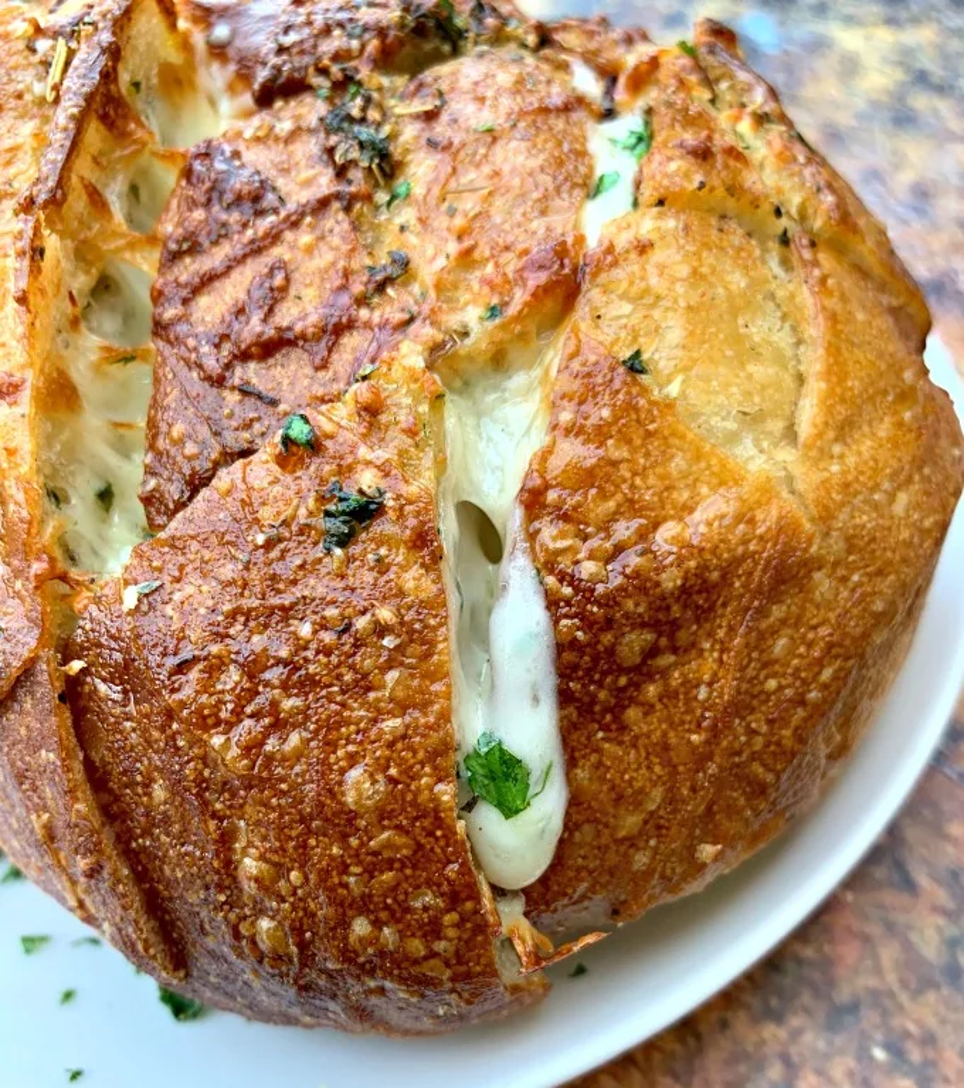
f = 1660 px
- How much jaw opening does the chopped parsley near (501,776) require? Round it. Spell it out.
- one centimetre
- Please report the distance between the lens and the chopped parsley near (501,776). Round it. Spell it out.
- twenty-seven centimetres
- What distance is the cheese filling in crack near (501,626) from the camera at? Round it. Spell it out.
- twenty-seven centimetres
